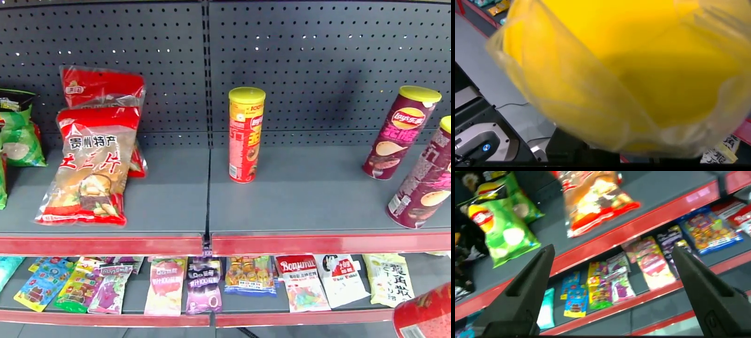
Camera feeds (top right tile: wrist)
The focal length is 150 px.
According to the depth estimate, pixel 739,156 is 0.60 m from the camera.
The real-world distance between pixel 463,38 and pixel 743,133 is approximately 2.30 m.
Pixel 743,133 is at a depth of 0.27 m.
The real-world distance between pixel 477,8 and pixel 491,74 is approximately 0.57 m.
